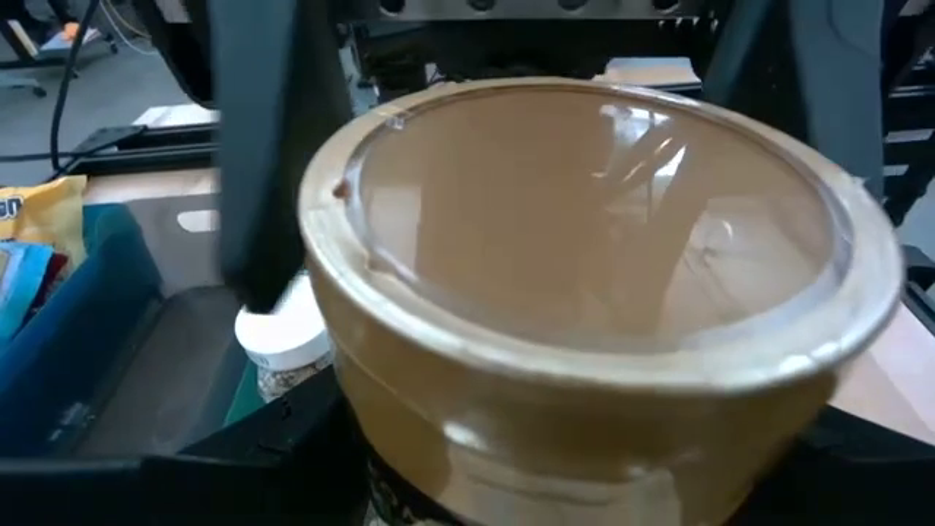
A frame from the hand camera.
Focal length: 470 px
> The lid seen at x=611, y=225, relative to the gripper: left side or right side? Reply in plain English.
In the photo, the lid seen at x=611, y=225 is found to the right of the gripper.
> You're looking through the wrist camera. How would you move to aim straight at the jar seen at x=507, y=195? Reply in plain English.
Pointing the fingers straight at the jar seen at x=507, y=195 calls for a shift of 0.4 cm to the left and 4.1 cm up.
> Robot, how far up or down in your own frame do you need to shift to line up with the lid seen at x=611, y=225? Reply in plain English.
The up/down move of the end effector in its own frame that lines it up with the lid seen at x=611, y=225 is 3.7 cm up.
